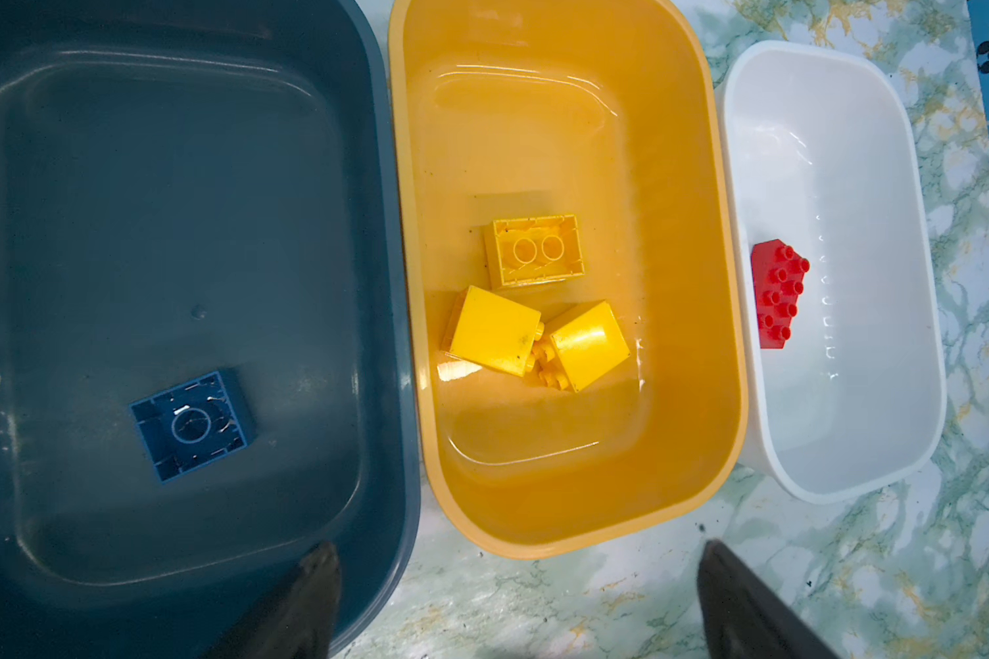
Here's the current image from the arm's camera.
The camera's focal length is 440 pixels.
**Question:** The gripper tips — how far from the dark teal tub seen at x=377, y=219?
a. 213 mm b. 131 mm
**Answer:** b

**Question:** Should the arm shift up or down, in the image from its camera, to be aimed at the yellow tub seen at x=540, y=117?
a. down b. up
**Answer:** b

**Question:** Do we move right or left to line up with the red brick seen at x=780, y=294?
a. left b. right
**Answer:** b

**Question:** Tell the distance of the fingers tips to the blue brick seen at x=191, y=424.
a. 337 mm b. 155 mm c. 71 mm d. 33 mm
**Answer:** b

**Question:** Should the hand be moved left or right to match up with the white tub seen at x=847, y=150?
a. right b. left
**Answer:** a

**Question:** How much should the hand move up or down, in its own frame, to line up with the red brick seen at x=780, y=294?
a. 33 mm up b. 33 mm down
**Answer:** b

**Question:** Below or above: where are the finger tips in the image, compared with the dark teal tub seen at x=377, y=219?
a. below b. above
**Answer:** a

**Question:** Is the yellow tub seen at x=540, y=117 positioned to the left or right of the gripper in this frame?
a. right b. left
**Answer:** a

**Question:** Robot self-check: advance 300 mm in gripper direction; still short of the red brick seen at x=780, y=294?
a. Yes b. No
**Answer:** b

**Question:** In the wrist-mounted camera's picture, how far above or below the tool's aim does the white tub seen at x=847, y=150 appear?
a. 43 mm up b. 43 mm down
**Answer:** a

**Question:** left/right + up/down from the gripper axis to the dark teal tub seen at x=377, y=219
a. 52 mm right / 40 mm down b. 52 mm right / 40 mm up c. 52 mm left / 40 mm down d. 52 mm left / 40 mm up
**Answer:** d

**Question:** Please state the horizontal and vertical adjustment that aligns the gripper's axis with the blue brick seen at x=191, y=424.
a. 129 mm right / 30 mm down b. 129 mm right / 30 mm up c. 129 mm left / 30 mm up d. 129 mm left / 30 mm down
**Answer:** d

